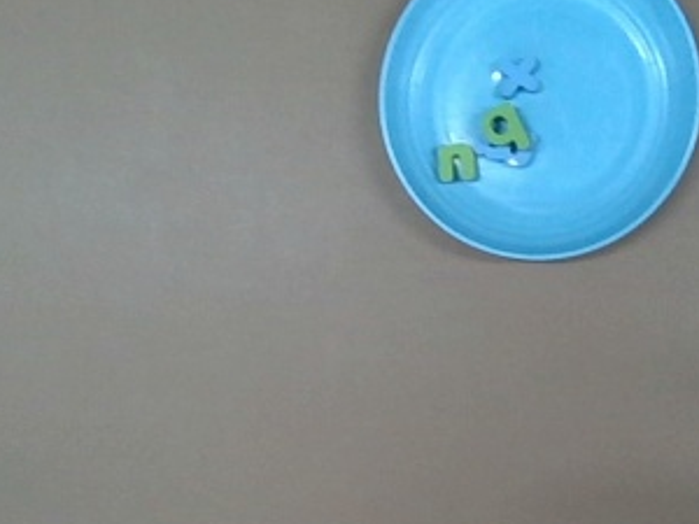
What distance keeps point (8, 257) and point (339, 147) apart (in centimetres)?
23.9

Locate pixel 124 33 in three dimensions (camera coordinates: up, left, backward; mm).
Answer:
(147, 145, -634)

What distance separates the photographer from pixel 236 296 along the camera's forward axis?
0.62 metres

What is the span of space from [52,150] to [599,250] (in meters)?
0.37

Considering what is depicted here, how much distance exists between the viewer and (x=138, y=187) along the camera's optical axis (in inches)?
24.88

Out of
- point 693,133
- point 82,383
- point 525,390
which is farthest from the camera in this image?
point 82,383

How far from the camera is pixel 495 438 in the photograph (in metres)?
0.59

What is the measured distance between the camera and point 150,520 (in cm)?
63.0

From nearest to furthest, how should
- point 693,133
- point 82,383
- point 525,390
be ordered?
point 693,133
point 525,390
point 82,383

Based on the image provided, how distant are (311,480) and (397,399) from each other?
83 millimetres

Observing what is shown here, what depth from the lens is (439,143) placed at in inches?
23.44

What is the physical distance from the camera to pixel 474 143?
59.3cm

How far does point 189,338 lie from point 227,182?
0.354 feet

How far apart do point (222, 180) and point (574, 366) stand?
26.5 cm

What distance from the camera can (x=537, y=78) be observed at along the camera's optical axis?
1.929 feet

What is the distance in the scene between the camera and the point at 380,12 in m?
0.61

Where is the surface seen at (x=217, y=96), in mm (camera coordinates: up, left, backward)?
(106, 85, -625)

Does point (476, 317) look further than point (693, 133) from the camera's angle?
Yes

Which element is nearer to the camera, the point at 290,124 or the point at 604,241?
the point at 604,241

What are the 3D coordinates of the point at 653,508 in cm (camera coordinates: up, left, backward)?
(-16.5, -20.5, -57.7)

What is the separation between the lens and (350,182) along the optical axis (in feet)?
2.00

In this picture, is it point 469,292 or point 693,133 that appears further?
point 469,292

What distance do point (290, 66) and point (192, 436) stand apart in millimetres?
257
